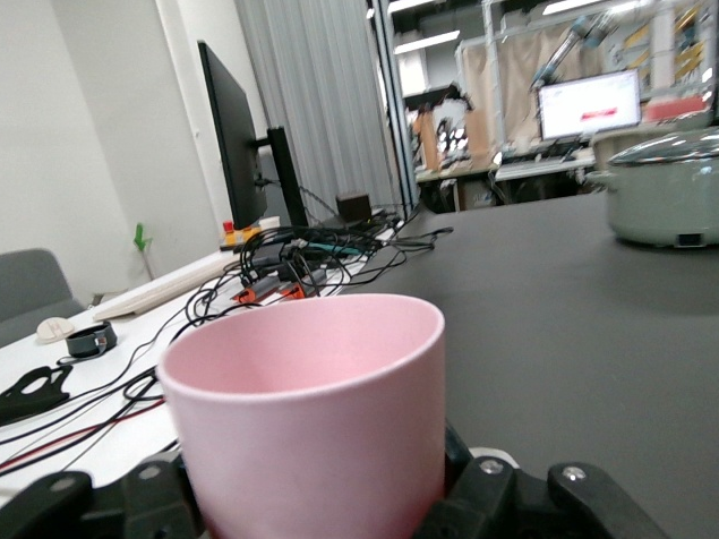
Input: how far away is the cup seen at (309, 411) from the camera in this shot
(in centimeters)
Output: Approximately 9 centimeters.
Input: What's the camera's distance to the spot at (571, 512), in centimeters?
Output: Roughly 10 centimeters from the viewpoint.
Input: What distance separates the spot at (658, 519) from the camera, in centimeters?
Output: Its depth is about 25 centimeters.
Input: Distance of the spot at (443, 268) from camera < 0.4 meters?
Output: no
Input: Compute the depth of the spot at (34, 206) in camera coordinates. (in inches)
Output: Depth: 81 inches.
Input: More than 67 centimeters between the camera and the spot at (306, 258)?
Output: yes
